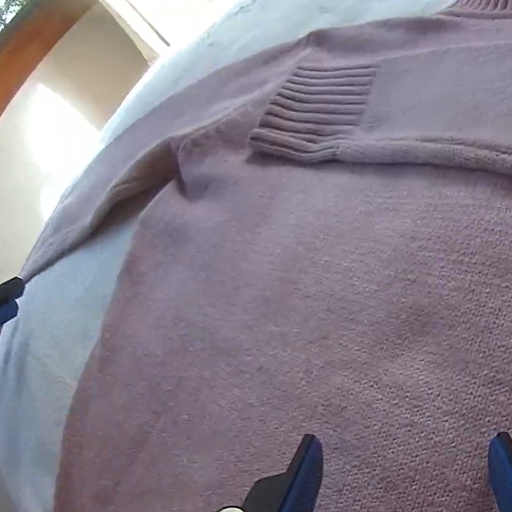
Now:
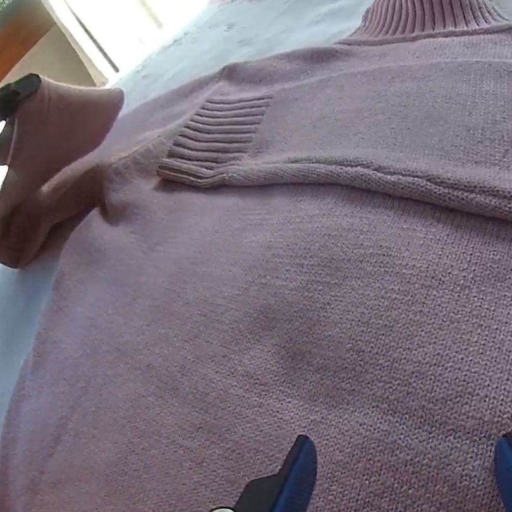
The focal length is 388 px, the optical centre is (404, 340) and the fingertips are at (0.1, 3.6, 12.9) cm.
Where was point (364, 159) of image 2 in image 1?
out of view
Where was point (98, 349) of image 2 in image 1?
[189, 346]
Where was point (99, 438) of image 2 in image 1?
[193, 450]
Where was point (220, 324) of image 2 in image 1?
[355, 324]
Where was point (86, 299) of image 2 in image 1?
[166, 286]
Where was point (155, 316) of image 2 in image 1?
[264, 309]
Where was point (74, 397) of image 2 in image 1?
[158, 401]
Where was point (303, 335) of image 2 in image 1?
[463, 341]
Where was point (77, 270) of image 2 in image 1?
[152, 252]
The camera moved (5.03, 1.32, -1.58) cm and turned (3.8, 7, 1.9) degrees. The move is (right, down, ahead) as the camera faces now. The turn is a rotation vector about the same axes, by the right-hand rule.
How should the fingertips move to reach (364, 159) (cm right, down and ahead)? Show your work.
Same point in image 1: out of view, so can't triangulate
Depth ~ 18.2 cm
Right of the camera ~ -2.1 cm
Down from the camera ~ -9.3 cm
Offset = (right, down, depth) - fingertips = (-2.1, -9.3, 18.2) - (0.1, 3.6, 12.9) = (-2.2, -12.9, 5.3) cm
Between the fingers? no
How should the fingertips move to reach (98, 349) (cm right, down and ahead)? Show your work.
Same point in image 1: (189, 346)
Lens distortion: significant, but it mostly cancels in the depth
With the camera's turn undone = (189, 346) rotated by (-3.8, -7, -1.9) degrees = (122, 382)
Parallax in y = 382 - 349 = 33 px
Pixels from centre = 382 - 340 = 42 px
Depth = (focal length * move down - pixels from centre * move ahead) / parallax = (388 * 1.32 - 42 * (-1.58)) / 33 = (512.16 - (-66.36)) / 33 = 578.52 / 33 = 17.5 cm
Right of the camera ~ -17.9 cm
Down from the camera ~ 0.5 cm
Offset = (right, down, depth) - fingertips = (-17.9, 0.5, 17.5) - (0.1, 3.6, 12.9) = (-18.0, -3.1, 4.6) cm
Between the fingers? no
